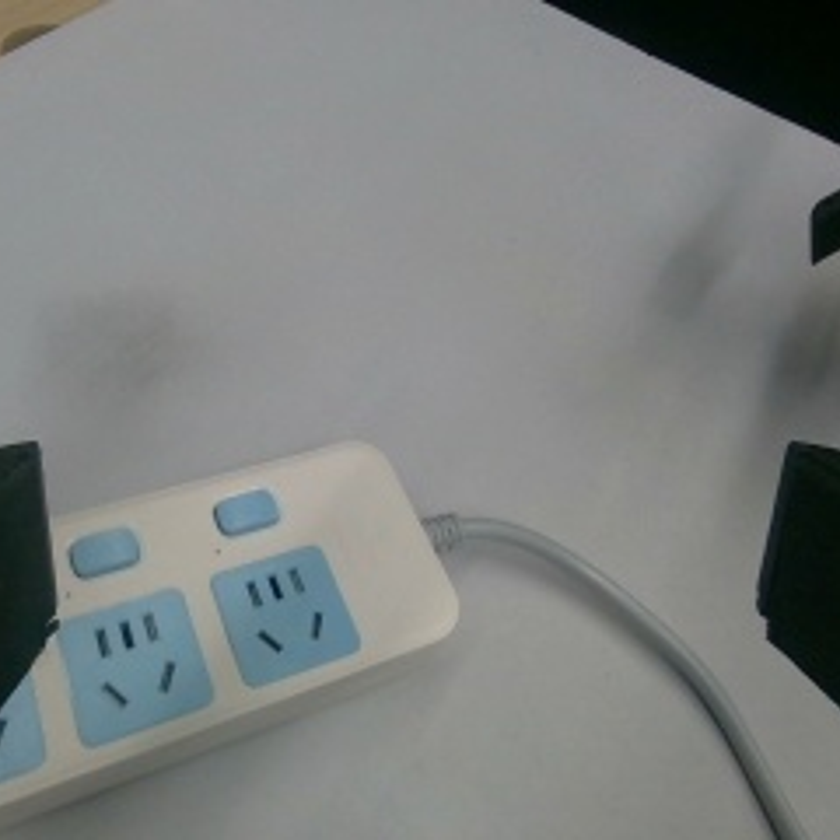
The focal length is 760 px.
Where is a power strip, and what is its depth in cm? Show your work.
Pixel: (257, 589)
Edges: (111, 510), (203, 748)
Span in pixels = √((203 - 111)² + (748 - 510)²) = 255 px
True span ≈ 7.1 cm
Depth = focal length · true span / span in pixels = 760 · 7.1 / 255 = 21.2 cm
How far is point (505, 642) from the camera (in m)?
0.254
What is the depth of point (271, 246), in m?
0.331
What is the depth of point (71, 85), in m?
0.363
